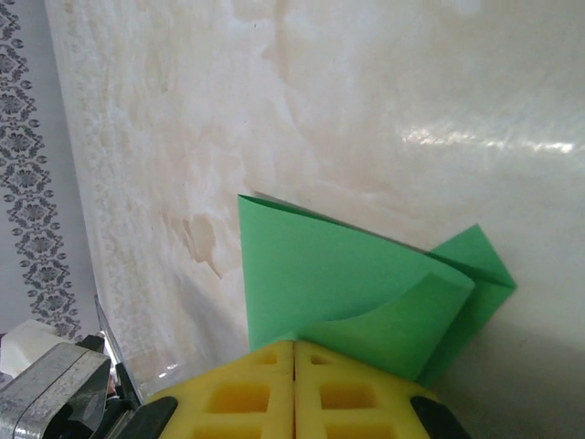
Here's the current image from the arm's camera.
1. Seen from the camera, which is farther off, point (334, 285) or point (51, 216)?
Point (51, 216)
2. Give me the depth of point (27, 283).
Around 25.1 inches
3. how far away is point (353, 128) from the camera in this shot
Around 3.3 inches
4. What distance separates point (565, 391) from the camera?
Around 2.2 inches
